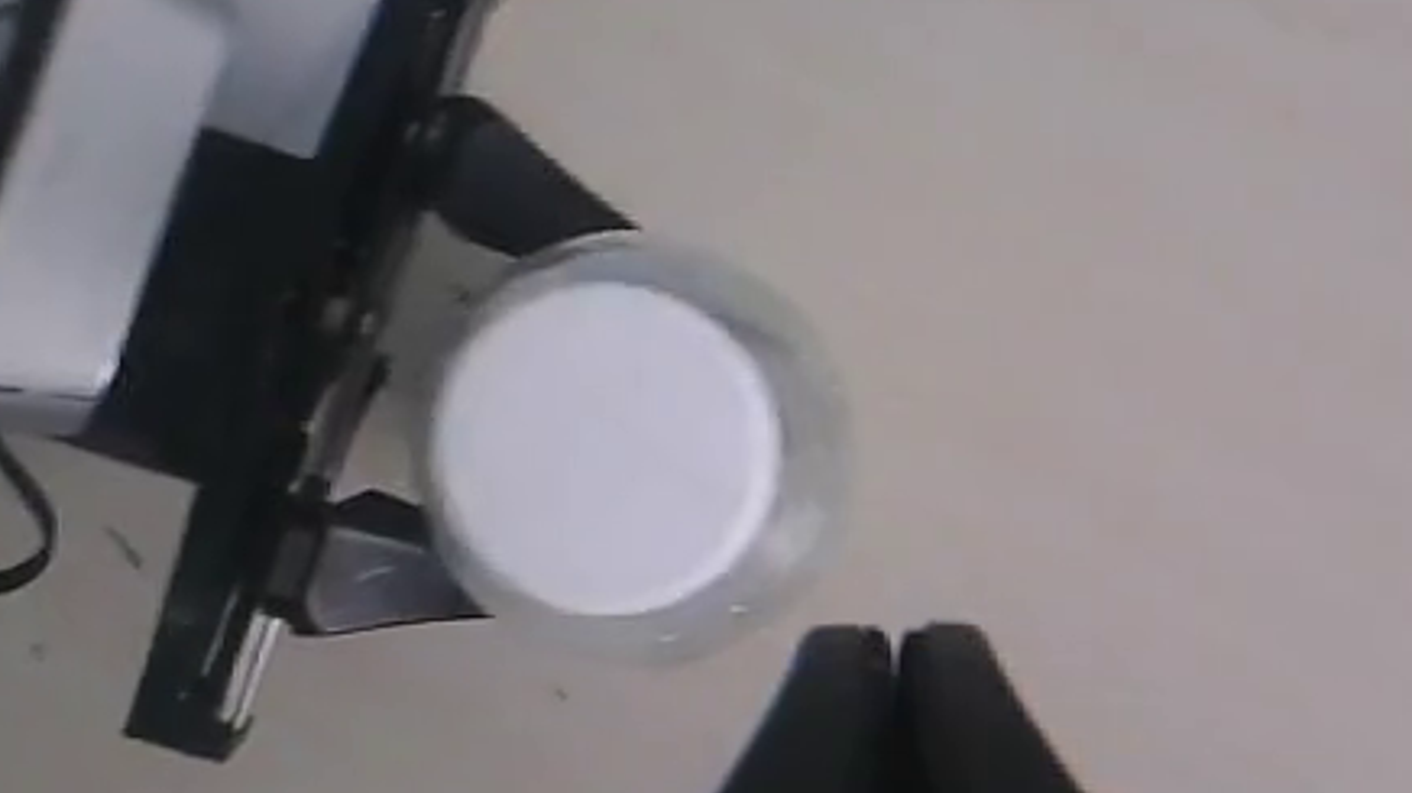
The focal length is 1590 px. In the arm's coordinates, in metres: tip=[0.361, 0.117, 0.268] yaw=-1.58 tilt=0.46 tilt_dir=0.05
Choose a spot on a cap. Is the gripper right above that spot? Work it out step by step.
Cap: at (610, 438)
Where the gripper would land: (895, 544)
Gap right in the picture ≈ -0.034 m
Gap up in the picture ≈ 0.025 m
Picture right, in the arm's axes = (cos(yaw), sin(yaw)) = (cos(-1.58), sin(-1.58)) = (-0.009, -1.000)
Picture up, in the arm's axes = (-sin(yaw), cos(yaw)) = (1.000, -0.009)
Move = gap right * picture right + gap up * picture up = -0.034 * (-0.009, -1.000) + 0.025 * (1.000, -0.009) = (0.025, 0.034) m
Target = tip + move = (0.361, 0.117) + (0.025, 0.034) = (0.386, 0.151) m
Length of the move = sqrt(0.025^2 + 0.034^2) = 0.042 m
Lined up (within 0.02 m)? 0.042 >= 0.02, so no
